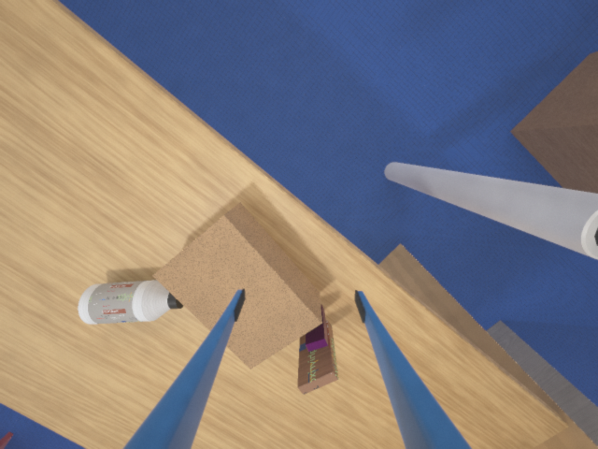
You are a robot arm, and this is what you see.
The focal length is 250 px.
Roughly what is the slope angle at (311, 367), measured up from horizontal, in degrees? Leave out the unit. 90
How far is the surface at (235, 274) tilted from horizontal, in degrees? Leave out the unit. 0
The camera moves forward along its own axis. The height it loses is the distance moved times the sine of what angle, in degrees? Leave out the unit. 73
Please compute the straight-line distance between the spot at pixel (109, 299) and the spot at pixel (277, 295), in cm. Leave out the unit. 25.3
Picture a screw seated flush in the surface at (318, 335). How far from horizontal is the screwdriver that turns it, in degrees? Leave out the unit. 1
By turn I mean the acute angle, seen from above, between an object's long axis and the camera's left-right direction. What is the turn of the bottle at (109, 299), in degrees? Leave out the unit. 5
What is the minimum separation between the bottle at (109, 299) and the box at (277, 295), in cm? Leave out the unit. 2.6
